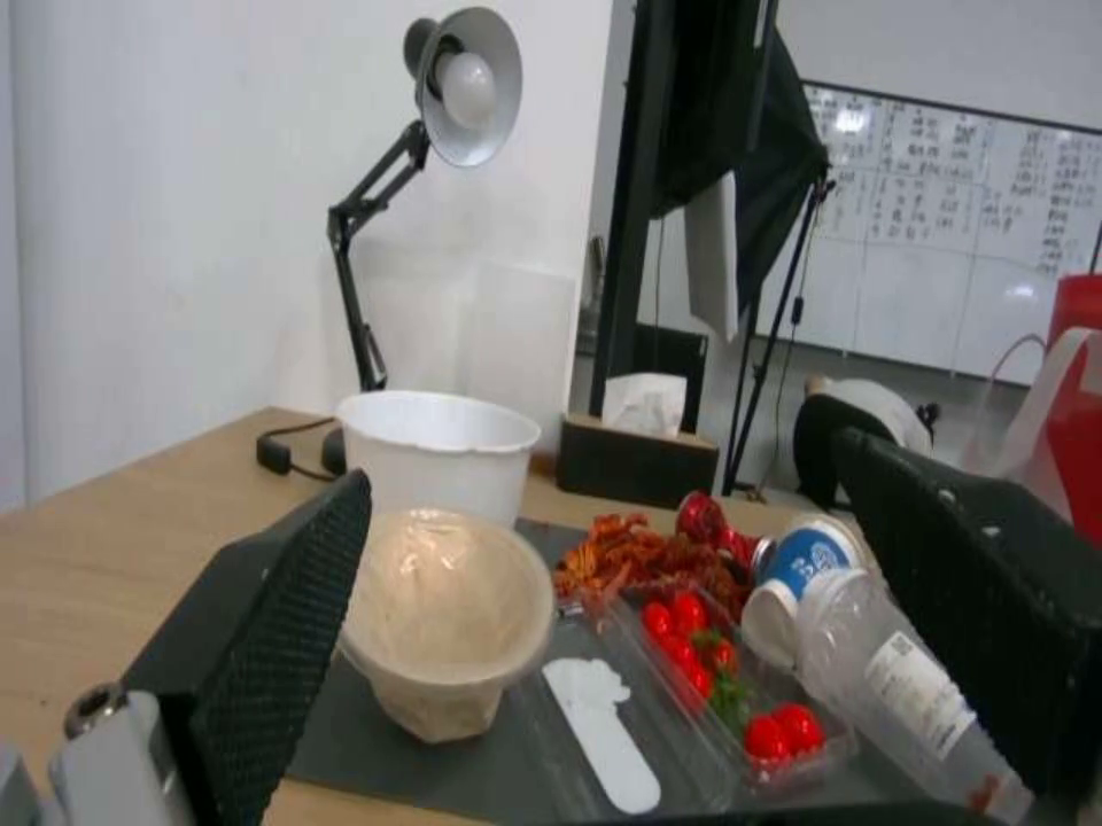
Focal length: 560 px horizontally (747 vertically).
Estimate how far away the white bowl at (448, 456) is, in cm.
56.0
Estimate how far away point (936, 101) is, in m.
2.498
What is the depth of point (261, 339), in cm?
89.2
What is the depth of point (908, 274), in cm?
253.3
